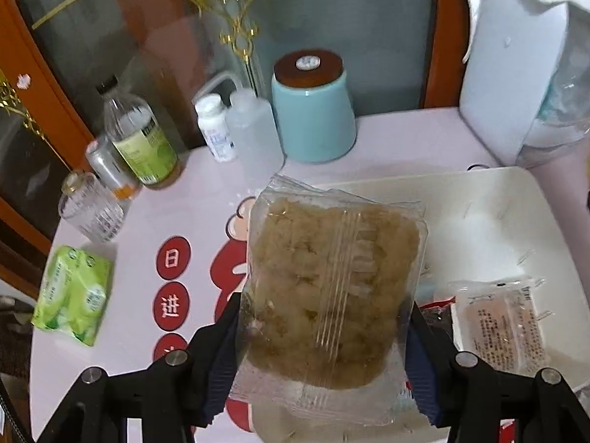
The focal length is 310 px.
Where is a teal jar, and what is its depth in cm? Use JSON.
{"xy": [312, 105], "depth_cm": 34.9}
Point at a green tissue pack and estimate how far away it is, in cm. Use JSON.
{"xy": [73, 292], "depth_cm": 31.3}
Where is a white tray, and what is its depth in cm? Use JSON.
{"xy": [493, 227], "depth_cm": 34.9}
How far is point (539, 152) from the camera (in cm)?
34.7
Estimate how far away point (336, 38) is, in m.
0.400
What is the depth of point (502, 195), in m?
0.325
